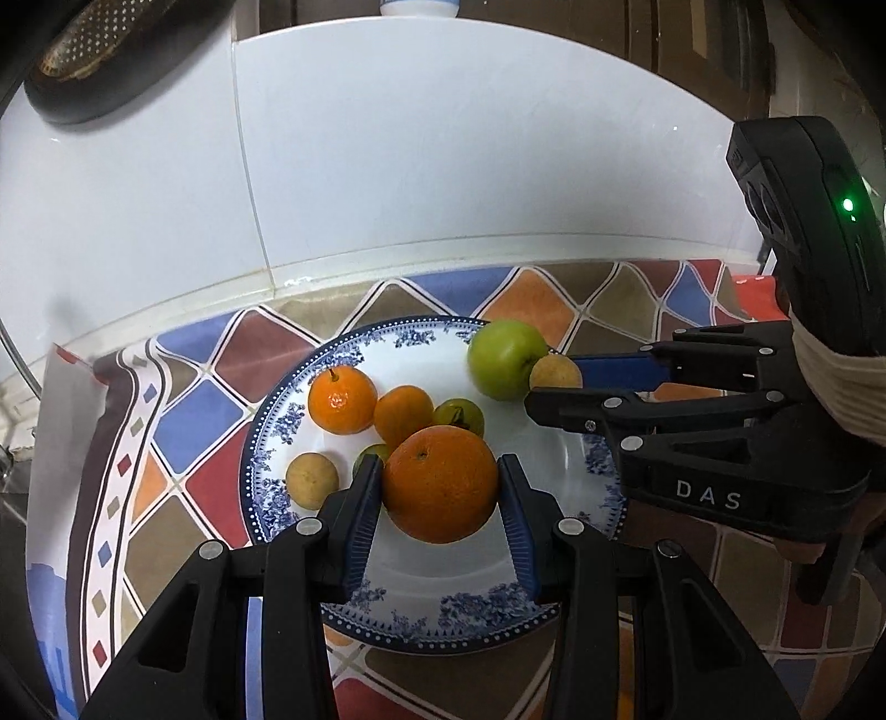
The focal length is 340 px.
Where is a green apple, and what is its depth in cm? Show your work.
Location: (505, 351)
Opposite edges: (484, 394), (522, 322)
Size in pixels = sqrt((522 - 484)^2 + (394 - 322)^2) = 81 px
Actual size: about 4.8 cm
Distance = focal length * actual size / size in pixels = 340 * 4.8 / 81 = 20.1 cm
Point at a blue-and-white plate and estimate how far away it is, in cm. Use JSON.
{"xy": [426, 598], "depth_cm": 12.3}
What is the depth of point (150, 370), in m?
0.22
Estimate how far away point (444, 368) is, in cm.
23.0
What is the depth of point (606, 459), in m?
0.17
